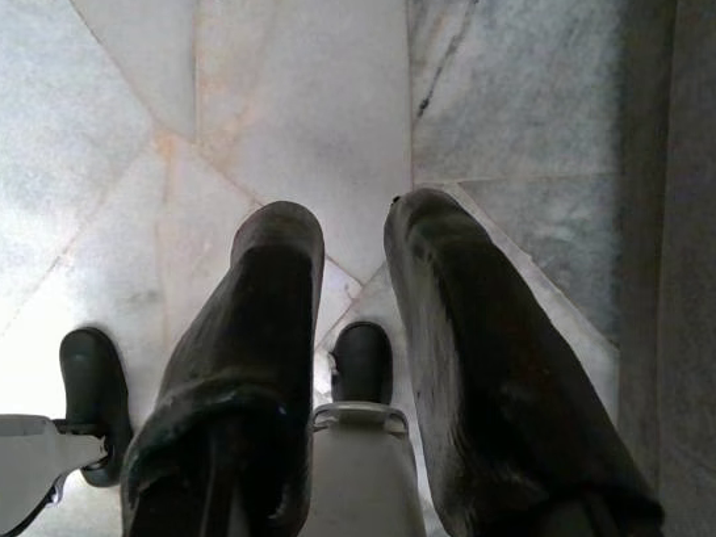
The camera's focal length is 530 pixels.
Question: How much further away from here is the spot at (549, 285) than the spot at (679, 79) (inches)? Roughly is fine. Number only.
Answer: 11

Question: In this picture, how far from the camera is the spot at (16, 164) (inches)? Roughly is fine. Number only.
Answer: 25

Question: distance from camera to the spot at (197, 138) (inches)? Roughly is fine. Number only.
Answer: 25

